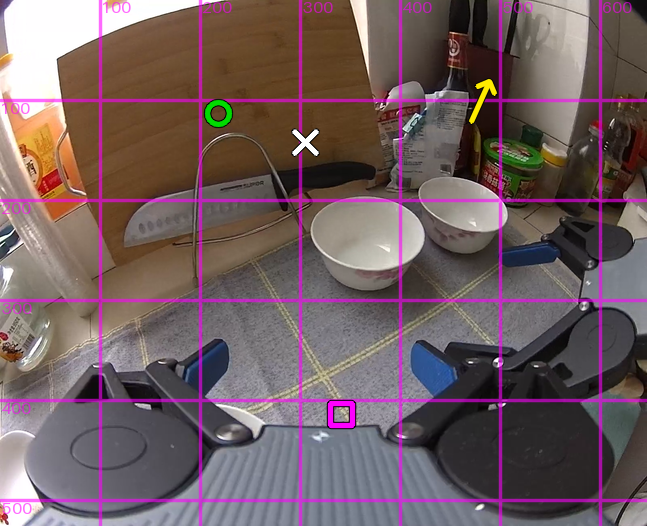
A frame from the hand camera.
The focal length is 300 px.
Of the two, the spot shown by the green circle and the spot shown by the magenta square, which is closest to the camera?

The spot shown by the magenta square.

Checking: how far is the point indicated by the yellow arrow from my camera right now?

About 0.360 m.

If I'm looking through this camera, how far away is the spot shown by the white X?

About 0.325 m.

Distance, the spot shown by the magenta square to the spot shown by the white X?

About 0.284 m.

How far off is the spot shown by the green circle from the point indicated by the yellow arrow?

About 0.417 m.

